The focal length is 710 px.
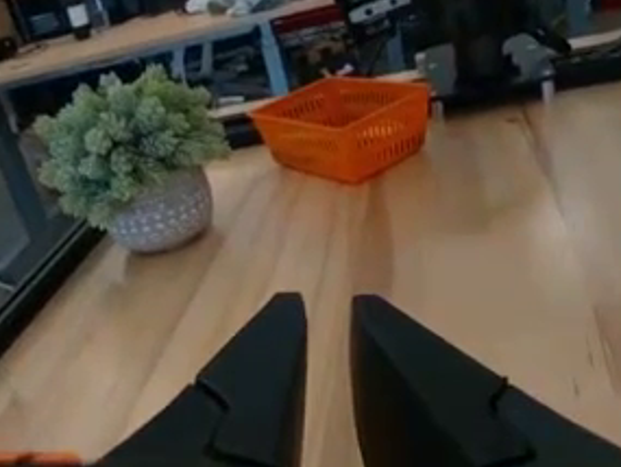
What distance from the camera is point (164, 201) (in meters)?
0.551

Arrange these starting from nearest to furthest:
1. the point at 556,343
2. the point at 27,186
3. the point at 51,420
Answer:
the point at 556,343 → the point at 51,420 → the point at 27,186

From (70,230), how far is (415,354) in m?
0.594

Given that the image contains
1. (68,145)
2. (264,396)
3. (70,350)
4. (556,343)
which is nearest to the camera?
(264,396)

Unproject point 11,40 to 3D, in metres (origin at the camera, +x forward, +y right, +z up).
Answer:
(2.937, -1.285, 0.829)

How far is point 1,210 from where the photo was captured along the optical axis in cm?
341.5

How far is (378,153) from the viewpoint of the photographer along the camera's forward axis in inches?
24.48

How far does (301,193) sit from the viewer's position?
0.630 m

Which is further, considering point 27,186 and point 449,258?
point 27,186

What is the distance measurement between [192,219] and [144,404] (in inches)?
7.95

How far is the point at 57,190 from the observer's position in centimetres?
54.7

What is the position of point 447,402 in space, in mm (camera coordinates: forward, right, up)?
(72, 14, -17)

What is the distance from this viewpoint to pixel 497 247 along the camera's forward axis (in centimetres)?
47.0

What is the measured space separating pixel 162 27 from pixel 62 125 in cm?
219.0

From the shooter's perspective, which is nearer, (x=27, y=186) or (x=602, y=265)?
(x=602, y=265)

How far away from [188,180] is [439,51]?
0.303 m

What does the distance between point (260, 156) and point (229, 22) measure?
1680mm

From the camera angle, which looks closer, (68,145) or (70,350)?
(70,350)

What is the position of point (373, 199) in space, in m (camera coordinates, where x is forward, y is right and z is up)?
(0.579, 0.050, 0.028)

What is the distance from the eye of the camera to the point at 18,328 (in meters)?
0.514

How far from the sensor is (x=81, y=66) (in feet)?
7.911

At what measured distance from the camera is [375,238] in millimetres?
520

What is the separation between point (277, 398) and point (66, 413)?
1.240 ft
